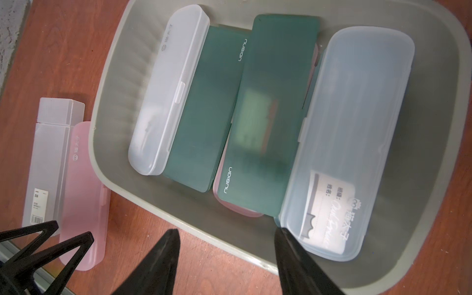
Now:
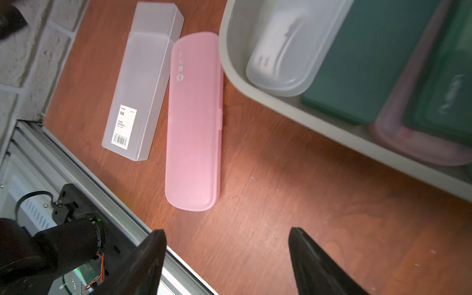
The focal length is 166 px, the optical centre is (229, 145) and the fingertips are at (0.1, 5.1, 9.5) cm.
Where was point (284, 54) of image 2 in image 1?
[144, 145]
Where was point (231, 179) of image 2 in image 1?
[133, 239]
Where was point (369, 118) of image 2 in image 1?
[204, 188]
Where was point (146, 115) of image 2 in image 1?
[56, 195]
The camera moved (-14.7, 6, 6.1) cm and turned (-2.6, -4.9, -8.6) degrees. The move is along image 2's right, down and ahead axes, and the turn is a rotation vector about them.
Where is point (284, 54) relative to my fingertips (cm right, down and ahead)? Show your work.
Same point in image 1: (144, 145)
Lens distortion: small
Corrected for the turn = (144, 145) rotated by (2.6, 4.9, 8.6) degrees = (162, 126)
Disparity in x = 162 - 284 = -122 px
Pixels from centre = 162 - 229 = -67 px
Depth = (focal length · move right - pixels from centre · move ahead) / disparity = (166 · (-14.7) - (-67) · 6.1) / (-122) = (-2440.2 - (-408.7)) / (-122) = -2031.5 / (-122) = 16.7 cm
Right of the camera ≈ 5.5 cm
Down from the camera ≈ -8.7 cm
Offset = (right, down, depth) - fingertips = (5.5, -8.7, 16.7) - (0.1, 5.1, 9.5) = (5.4, -13.8, 7.2) cm
Between the fingers? no
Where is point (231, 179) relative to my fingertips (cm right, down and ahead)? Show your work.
Same point in image 1: (133, 239)
Lens distortion: small
Corrected for the turn = (133, 239) rotated by (2.6, 4.9, 8.6) degrees = (142, 212)
Disparity in x = 142 - 231 = -89 px
Pixels from centre = 142 - 229 = -87 px
Depth = (focal length · move right - pixels from centre · move ahead) / disparity = (166 · (-14.7) - (-87) · 6.1) / (-89) = (-2440.2 - (-530.7)) / (-89) = -1909.5 / (-89) = 21.5 cm
Right of the camera ≈ 0.2 cm
Down from the camera ≈ 4.1 cm
Offset = (right, down, depth) - fingertips = (0.2, 4.1, 21.5) - (0.1, 5.1, 9.5) = (0.1, -1.0, 12.0) cm
Between the fingers? no
